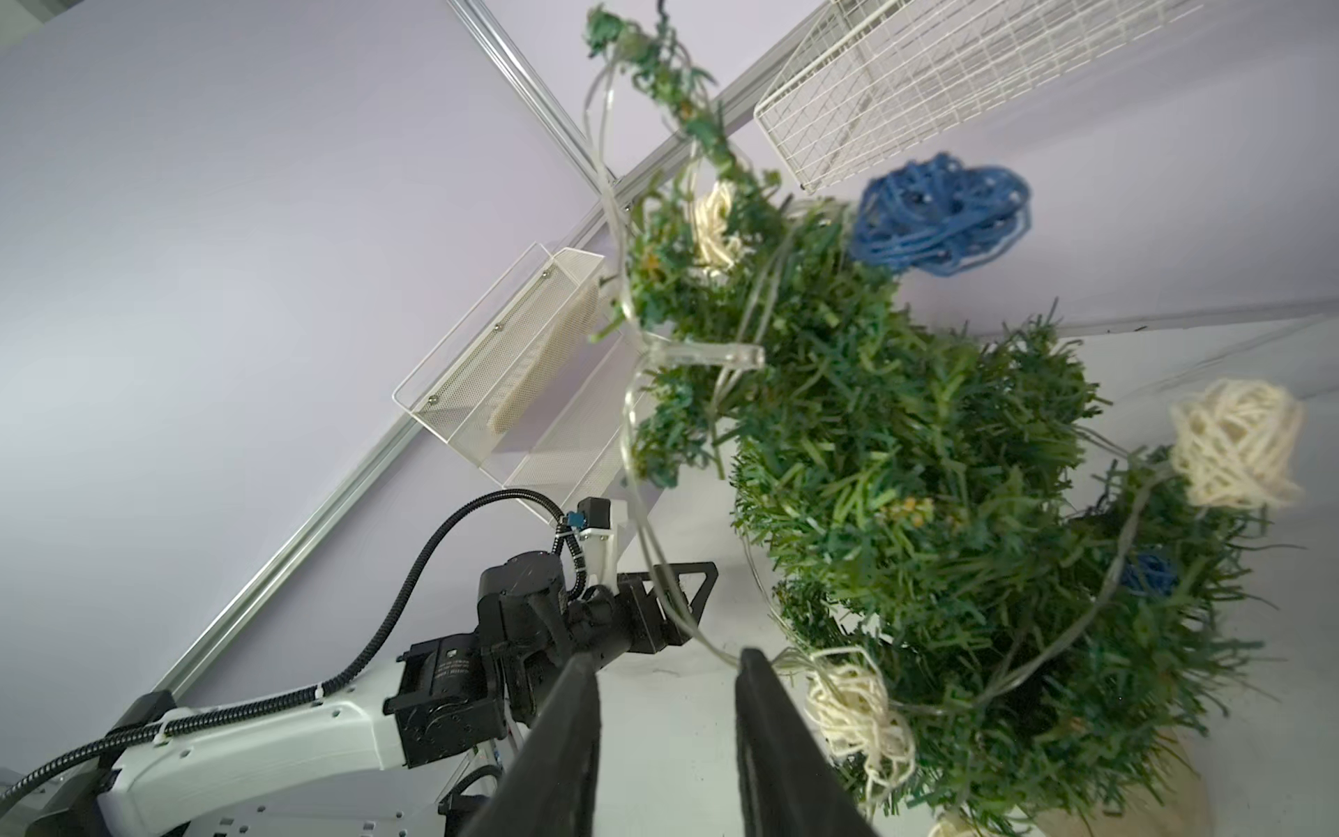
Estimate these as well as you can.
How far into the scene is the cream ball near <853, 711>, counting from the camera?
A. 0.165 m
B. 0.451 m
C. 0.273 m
A.
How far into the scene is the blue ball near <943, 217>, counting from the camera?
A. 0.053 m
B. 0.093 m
B.
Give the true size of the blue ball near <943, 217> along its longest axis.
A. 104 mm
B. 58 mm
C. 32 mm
C.
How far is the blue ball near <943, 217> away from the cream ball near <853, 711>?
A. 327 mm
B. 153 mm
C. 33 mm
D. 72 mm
B.
